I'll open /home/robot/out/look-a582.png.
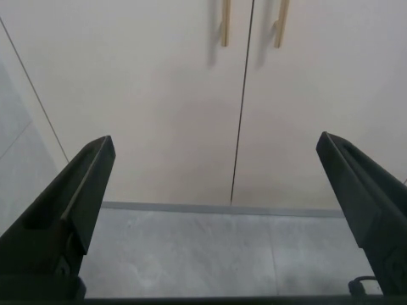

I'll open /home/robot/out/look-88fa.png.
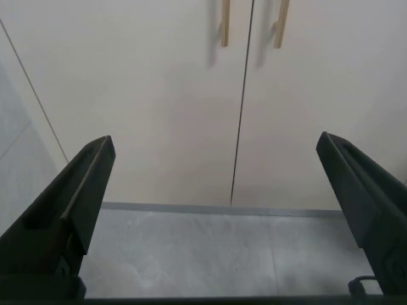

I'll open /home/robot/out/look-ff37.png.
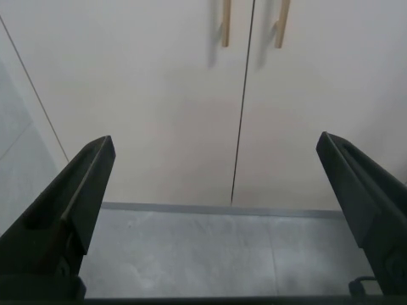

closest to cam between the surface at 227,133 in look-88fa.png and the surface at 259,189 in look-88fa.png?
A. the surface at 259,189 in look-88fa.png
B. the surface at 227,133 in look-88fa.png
B.
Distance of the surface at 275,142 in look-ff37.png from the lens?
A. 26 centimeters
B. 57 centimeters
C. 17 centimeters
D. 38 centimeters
B.
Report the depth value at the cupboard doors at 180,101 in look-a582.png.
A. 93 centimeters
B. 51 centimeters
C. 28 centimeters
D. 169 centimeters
B.
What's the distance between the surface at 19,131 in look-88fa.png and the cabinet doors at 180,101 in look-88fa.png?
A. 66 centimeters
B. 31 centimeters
B.
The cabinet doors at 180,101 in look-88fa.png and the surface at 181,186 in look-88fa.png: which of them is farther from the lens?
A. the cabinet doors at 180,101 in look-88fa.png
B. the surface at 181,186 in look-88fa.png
B.
